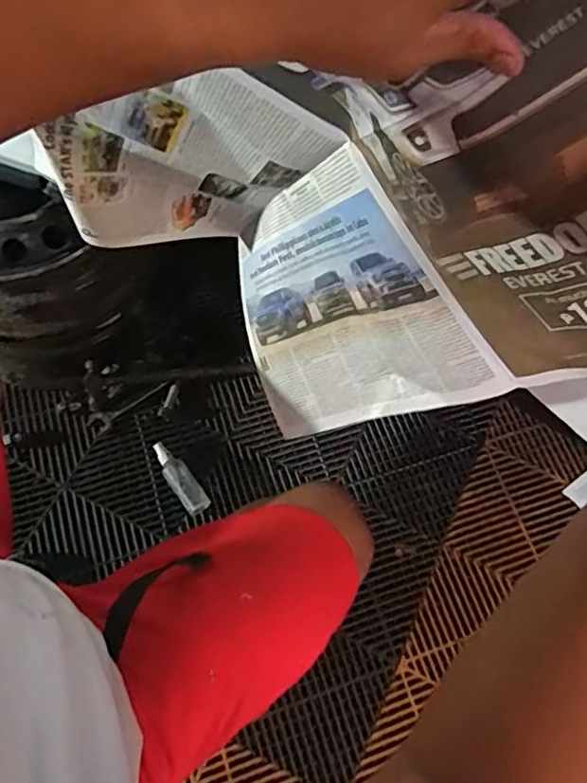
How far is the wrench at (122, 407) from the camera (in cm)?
101.4
